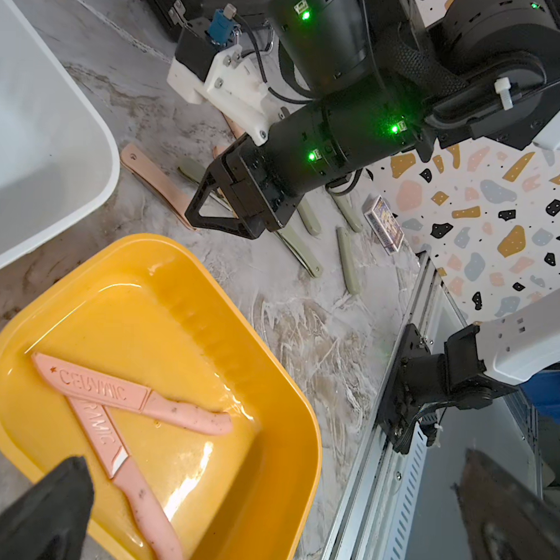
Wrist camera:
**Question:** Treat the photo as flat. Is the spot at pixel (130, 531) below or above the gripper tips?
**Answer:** below

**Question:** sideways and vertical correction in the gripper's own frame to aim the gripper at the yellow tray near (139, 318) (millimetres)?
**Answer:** left by 111, down by 88

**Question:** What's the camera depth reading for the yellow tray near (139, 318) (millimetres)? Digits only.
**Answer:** 304

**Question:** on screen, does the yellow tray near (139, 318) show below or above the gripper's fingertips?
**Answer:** above

